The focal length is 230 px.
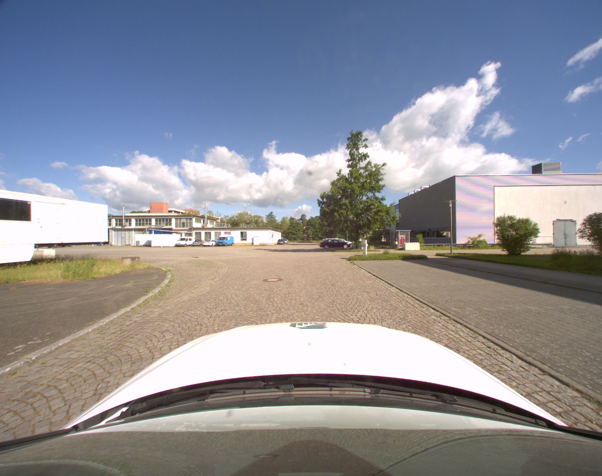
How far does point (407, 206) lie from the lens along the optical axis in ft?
131

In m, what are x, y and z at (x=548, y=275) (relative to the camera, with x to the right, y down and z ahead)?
(8.66, 1.37, 8.03)

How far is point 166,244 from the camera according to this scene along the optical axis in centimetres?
4733

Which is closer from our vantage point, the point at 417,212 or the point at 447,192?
the point at 447,192

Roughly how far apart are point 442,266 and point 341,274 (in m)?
5.53

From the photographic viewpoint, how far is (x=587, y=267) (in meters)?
8.56

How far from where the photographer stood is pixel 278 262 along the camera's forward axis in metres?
14.9

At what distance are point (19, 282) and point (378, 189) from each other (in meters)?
26.6

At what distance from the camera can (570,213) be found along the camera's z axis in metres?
26.5

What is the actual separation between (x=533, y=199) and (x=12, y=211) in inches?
1781

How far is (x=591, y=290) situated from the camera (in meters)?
5.83

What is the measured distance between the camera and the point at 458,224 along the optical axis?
2671 centimetres

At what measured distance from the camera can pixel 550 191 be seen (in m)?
26.6

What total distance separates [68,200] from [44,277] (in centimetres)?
649

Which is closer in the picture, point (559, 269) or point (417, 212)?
point (559, 269)

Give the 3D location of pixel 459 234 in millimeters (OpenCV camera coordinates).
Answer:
(18225, -211, 26670)

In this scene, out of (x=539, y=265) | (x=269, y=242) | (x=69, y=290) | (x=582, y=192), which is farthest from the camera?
(x=269, y=242)

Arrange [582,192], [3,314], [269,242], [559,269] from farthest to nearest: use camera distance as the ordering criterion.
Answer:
[269,242] > [582,192] > [559,269] > [3,314]

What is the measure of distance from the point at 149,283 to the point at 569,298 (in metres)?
11.9

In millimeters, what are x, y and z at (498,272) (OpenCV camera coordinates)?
(7605, 1398, 8888)

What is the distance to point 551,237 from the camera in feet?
87.0

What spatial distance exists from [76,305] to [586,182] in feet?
146

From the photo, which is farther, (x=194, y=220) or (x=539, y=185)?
(x=194, y=220)
